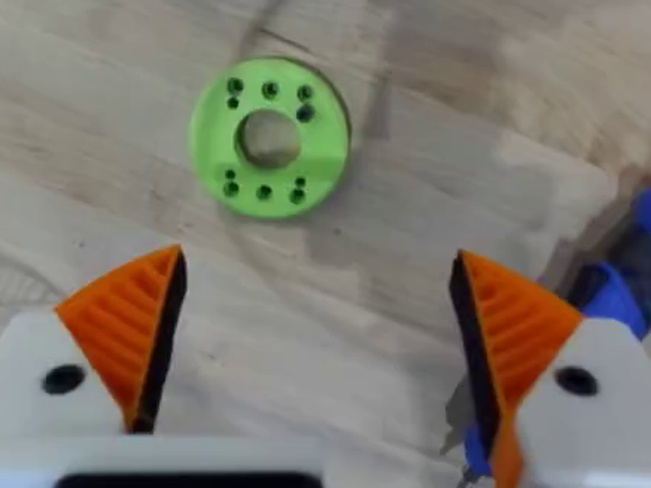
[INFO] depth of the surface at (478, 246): 33.9 centimetres.
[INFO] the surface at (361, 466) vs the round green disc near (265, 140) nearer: The round green disc near (265, 140).
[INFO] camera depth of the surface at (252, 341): 36.8 centimetres.
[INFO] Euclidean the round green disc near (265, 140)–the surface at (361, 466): 24.7 centimetres.
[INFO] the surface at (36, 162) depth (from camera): 32.8 centimetres.
